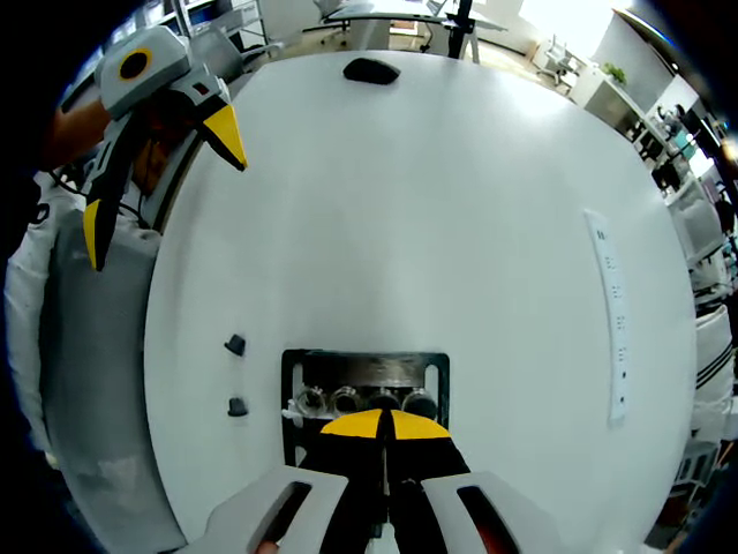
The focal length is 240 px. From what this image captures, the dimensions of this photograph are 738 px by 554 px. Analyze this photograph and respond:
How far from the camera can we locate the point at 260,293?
205 mm

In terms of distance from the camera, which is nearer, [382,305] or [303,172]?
[382,305]

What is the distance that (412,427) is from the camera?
0.085 metres

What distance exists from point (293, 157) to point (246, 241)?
11.8 centimetres

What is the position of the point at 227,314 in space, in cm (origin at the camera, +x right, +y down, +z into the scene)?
(-14.3, 1.8, 19.9)

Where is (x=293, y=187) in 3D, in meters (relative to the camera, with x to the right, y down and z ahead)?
(-0.092, -0.116, 0.234)

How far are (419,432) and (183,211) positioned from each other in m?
0.342

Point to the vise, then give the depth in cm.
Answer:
(364,371), 15.1 cm

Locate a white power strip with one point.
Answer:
(611,311)

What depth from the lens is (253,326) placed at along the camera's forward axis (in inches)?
7.78

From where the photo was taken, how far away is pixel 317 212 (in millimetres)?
226

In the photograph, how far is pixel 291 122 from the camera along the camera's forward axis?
0.262 m

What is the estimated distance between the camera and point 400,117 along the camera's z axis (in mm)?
269

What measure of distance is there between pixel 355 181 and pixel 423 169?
0.256 ft

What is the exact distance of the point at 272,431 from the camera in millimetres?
176

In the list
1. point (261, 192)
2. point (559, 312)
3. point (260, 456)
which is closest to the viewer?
point (260, 456)

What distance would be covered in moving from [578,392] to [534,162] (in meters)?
0.311

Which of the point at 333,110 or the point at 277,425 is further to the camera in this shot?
the point at 333,110

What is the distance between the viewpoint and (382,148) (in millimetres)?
251
